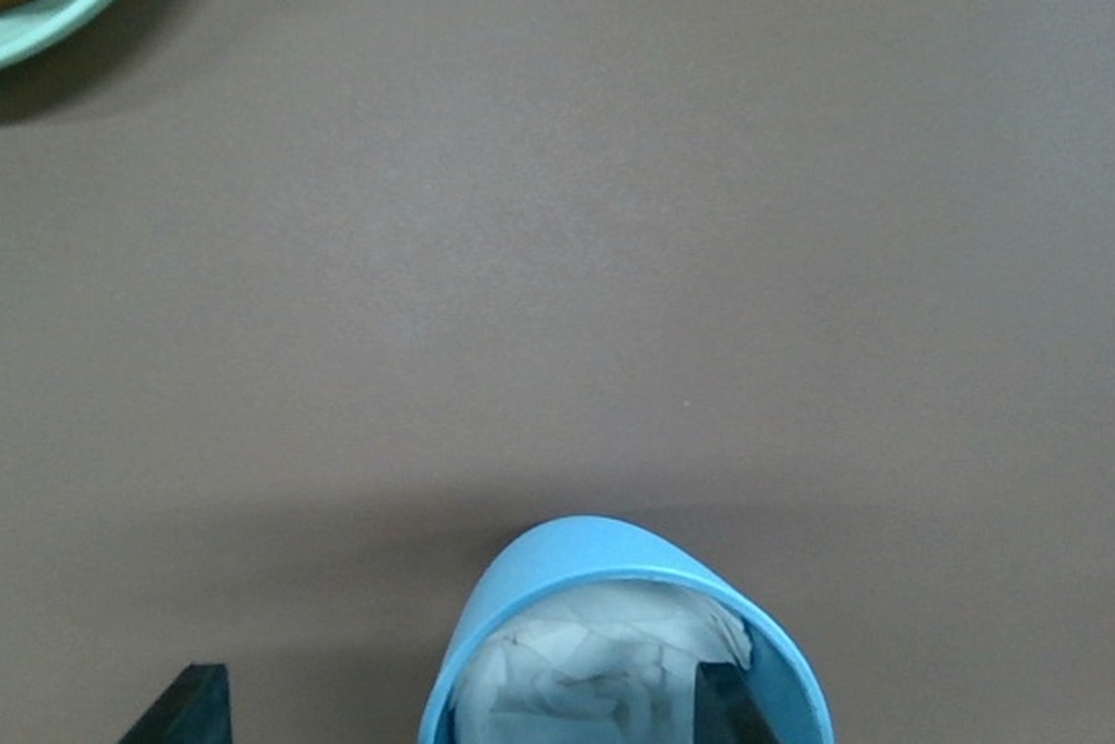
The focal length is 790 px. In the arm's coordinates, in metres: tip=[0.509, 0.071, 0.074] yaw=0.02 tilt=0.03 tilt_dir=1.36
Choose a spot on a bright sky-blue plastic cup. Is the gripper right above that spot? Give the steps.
Bright sky-blue plastic cup: pixel (785, 673)
Going straight down, the gripper lands at: (466, 665)
Gap right in the picture ~ 0.064 m
Gap up in the picture ~ 0.004 m
Picture right, in the arm's axes = (cos(yaw), sin(yaw)) = (cos(0.02), sin(0.02)) = (1.000, 0.020)
Picture up, in the arm's axes = (-sin(yaw), cos(yaw)) = (-0.020, 1.000)
Move = gap right * picture right + gap up * picture up = 0.064 * (1.000, 0.020) + 0.004 * (-0.020, 1.000) = (0.064, 0.005) m
New position = tip + move = (0.509, 0.071) + (0.064, 0.005) = (0.573, 0.076) m
Length of the move = sqrt(0.064**2 + 0.005**2) = 0.064 m
Lined up (within 0.02 m)? 0.064 >= 0.02, so no
